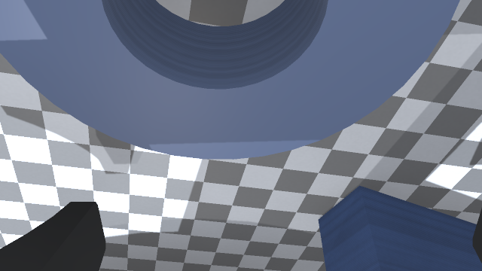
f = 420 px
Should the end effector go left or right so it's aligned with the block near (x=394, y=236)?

Right.

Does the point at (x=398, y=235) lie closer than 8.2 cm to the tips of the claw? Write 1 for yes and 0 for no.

1

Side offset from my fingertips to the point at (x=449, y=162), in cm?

4.6 cm to the right.

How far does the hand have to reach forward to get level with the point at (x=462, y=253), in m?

About 0.013 m.

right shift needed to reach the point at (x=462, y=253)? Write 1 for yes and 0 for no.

1

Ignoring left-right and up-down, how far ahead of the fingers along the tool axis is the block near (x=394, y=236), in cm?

About 0.7 cm.

